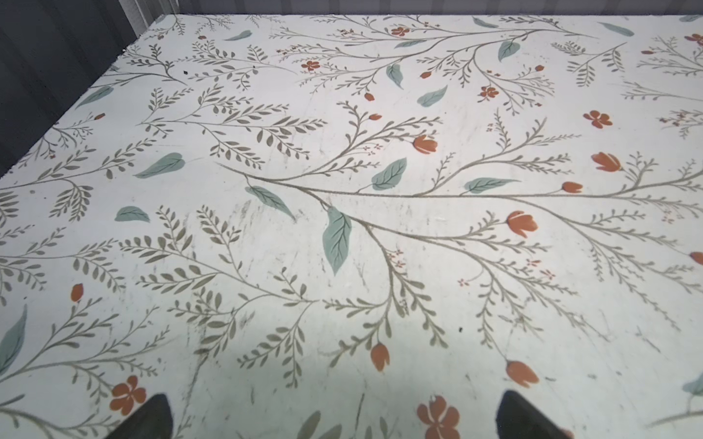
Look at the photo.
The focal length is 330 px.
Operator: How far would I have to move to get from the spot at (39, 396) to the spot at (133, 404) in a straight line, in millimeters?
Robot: about 43 mm
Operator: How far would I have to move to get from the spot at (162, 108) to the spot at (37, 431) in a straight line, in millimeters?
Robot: about 206 mm
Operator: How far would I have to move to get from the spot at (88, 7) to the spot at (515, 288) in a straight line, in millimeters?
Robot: about 430 mm
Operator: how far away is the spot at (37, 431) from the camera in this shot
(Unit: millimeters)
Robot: about 125 mm
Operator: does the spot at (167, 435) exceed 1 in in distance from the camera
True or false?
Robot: true
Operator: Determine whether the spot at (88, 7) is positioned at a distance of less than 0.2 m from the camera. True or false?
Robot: false
